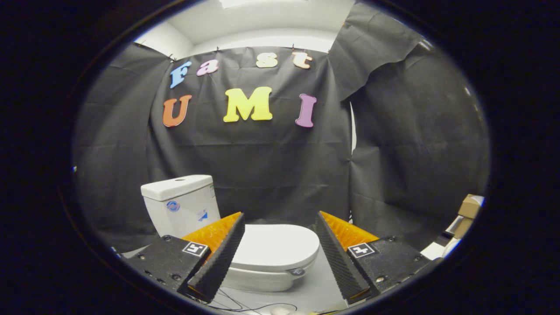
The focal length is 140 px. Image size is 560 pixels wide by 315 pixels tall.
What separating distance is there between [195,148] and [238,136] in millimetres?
392

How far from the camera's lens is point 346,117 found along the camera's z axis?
37.93 inches

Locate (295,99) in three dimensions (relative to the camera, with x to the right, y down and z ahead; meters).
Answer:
(0.095, -0.552, 1.027)

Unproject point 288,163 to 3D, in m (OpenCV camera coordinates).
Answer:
(0.036, 0.040, 1.132)

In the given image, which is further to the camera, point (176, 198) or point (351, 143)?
point (351, 143)

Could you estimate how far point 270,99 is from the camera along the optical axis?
1.00 m

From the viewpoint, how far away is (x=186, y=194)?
1.349ft

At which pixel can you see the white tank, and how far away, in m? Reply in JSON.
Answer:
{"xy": [181, 203], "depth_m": 0.376}

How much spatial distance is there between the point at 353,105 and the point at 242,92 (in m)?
0.86

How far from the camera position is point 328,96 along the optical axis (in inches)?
40.58

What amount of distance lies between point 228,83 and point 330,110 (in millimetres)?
879

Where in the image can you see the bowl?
(262, 280)

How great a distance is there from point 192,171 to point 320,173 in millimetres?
1083

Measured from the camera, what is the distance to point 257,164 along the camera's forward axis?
1.10 metres

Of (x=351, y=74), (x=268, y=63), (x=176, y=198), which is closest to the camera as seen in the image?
(x=176, y=198)

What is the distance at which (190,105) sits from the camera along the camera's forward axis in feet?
3.07

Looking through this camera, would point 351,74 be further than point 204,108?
No

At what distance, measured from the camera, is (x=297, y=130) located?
1084 mm

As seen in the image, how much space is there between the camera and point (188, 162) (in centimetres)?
100.1
